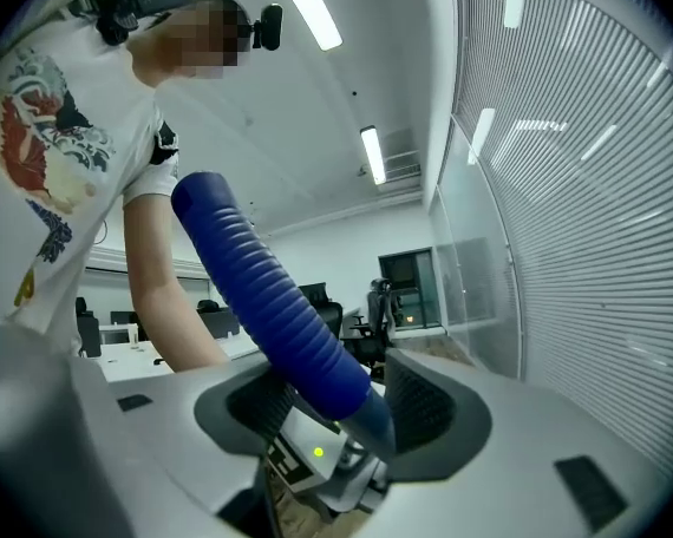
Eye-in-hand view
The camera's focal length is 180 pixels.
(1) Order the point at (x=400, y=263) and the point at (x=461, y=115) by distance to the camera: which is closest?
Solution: The point at (x=461, y=115) is nearer.
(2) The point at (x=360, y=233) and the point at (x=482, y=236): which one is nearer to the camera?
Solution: Going with the point at (x=482, y=236).
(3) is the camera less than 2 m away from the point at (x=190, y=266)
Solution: No
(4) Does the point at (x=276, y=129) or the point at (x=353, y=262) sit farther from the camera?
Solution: The point at (x=353, y=262), by depth.
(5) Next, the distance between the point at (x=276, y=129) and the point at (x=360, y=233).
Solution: roughly 2.84 m
